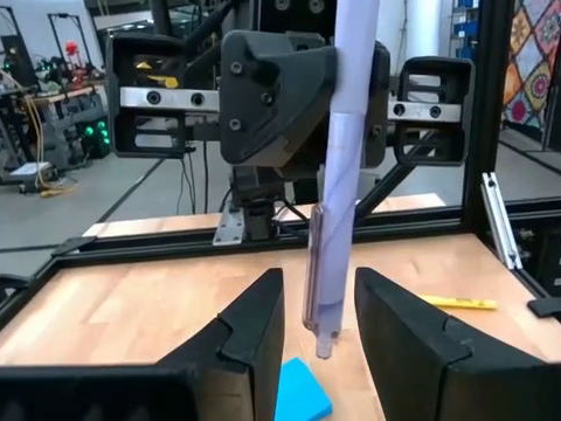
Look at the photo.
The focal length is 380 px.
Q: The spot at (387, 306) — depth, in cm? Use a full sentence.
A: The spot at (387, 306) appears at a camera distance of 7.8 centimetres.
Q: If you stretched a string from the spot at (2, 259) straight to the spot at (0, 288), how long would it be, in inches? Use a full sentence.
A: In the real scene, the spot at (2, 259) and the spot at (0, 288) are separated by 100.5 inches, point to point.
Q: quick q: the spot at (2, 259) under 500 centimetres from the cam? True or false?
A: true
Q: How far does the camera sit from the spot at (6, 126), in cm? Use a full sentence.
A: The camera is separated from the spot at (6, 126) by 408.4 centimetres.
